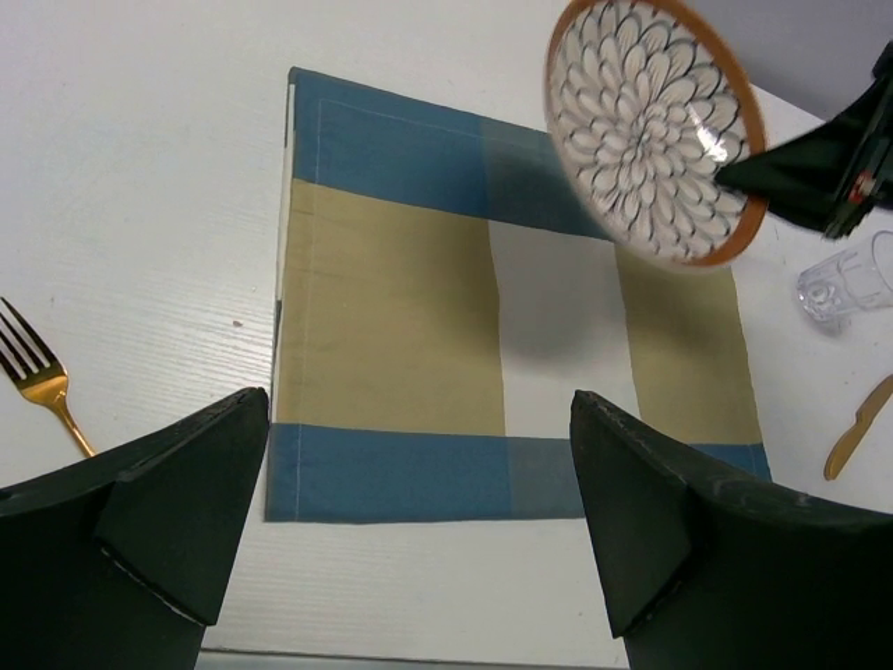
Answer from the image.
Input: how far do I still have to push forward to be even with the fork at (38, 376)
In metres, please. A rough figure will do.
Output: about 0.11 metres
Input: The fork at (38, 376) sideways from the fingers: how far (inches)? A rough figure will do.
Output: left by 10 inches
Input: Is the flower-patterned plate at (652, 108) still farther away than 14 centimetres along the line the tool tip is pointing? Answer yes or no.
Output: yes
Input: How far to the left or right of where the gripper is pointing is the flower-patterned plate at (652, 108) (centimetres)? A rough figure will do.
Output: right by 16 centimetres
